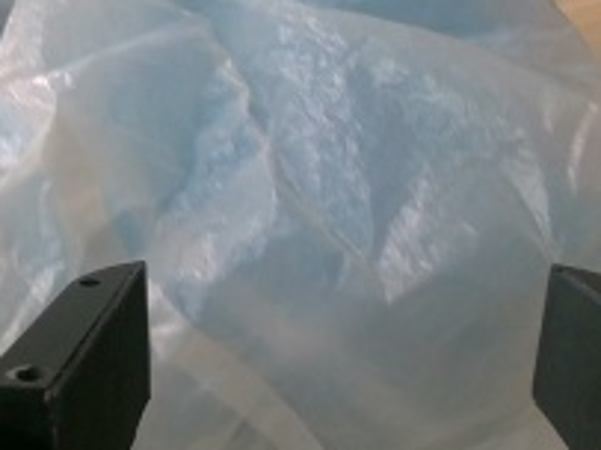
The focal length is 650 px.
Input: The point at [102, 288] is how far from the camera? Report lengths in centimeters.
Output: Approximately 9.5cm.
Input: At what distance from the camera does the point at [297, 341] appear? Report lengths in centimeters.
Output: Approximately 14.9cm.
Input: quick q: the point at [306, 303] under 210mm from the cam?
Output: Yep.
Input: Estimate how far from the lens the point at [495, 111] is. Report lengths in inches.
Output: Approximately 6.6in.
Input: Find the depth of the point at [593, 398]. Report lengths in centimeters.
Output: Approximately 9.3cm.
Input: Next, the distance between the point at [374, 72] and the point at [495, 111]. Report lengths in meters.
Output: Approximately 0.033m.
